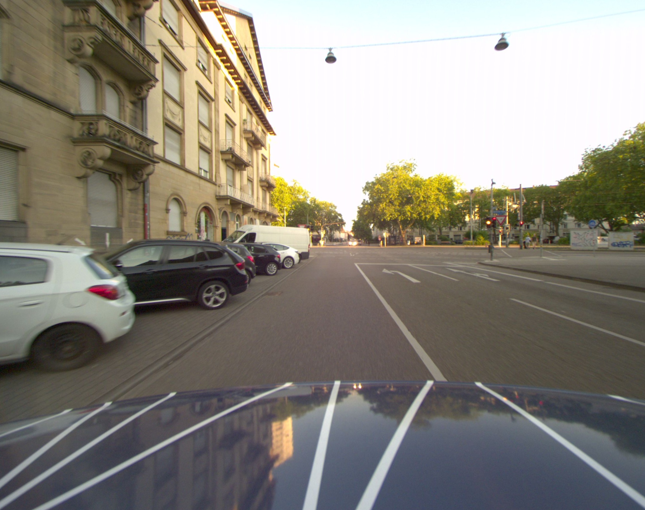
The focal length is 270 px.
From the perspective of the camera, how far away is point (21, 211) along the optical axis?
27.2ft

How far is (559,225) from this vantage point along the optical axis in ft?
241

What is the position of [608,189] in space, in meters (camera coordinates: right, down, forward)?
(51.15, -11.58, 45.41)

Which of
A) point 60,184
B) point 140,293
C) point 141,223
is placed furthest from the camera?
point 141,223

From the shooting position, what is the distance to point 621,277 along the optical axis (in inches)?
379

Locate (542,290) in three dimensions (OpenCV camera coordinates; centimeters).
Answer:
(696, 110, 826)

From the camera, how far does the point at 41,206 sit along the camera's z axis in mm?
8752

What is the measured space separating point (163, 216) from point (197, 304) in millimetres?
10213

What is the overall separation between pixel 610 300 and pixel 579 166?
71122 mm

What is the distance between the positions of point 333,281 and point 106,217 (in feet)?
30.6

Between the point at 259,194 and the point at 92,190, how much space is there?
66.2 feet

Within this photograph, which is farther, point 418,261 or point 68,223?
point 418,261

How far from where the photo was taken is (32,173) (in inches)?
333

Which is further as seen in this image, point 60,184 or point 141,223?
point 141,223

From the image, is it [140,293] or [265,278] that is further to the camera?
[265,278]

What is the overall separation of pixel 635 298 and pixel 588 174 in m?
76.4

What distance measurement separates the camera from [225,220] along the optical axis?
2251cm

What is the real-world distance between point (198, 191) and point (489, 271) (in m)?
17.4

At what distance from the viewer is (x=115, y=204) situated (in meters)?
11.6

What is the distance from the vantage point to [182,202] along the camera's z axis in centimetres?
1593

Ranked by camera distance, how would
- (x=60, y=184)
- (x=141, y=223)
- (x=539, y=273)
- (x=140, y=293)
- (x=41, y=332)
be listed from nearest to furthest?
(x=41, y=332)
(x=140, y=293)
(x=60, y=184)
(x=539, y=273)
(x=141, y=223)

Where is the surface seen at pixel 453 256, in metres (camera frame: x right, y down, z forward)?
(12.08, 0.09, 24.48)

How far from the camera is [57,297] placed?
3421 mm
